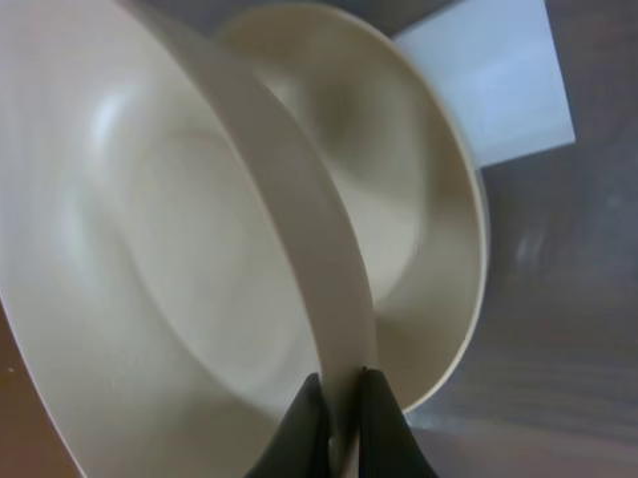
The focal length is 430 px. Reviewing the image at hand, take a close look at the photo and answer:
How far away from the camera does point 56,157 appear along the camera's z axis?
0.173 metres

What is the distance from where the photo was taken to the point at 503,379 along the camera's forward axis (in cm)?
21.9

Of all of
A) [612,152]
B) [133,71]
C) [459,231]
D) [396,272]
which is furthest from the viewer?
[396,272]

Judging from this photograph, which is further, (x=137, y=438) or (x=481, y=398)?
(x=481, y=398)

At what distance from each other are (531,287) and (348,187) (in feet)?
0.337

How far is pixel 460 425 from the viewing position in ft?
0.796

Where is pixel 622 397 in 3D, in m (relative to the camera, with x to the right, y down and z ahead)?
(0.135, 0.071, 0.185)

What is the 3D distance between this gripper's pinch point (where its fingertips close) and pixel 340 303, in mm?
21

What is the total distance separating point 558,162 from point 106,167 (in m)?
0.187

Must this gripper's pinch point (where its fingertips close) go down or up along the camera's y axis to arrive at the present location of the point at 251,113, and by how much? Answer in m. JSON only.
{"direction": "up", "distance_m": 0.061}

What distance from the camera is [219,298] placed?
0.561ft

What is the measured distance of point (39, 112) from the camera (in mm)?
162

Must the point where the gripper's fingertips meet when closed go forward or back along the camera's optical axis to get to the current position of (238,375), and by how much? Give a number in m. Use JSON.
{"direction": "forward", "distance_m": 0.081}

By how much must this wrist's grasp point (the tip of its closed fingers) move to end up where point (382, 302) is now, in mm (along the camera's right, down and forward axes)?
(31, -1, 135)

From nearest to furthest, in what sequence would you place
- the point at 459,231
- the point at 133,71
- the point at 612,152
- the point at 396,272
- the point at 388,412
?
the point at 388,412
the point at 133,71
the point at 612,152
the point at 459,231
the point at 396,272

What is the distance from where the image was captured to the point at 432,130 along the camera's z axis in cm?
19.5

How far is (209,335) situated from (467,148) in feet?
0.466

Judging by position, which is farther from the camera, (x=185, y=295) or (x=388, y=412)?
(x=185, y=295)

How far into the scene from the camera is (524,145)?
0.604 ft

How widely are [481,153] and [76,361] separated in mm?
200

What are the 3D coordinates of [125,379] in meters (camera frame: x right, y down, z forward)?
(-0.082, 0.060, 0.186)

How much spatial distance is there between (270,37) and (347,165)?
0.240 ft

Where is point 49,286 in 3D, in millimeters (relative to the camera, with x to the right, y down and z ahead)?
(-114, 20, 186)

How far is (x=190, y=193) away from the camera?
6.45 inches

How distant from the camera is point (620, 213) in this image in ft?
0.554

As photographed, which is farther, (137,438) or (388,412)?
(137,438)

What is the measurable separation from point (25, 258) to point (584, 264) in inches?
9.32
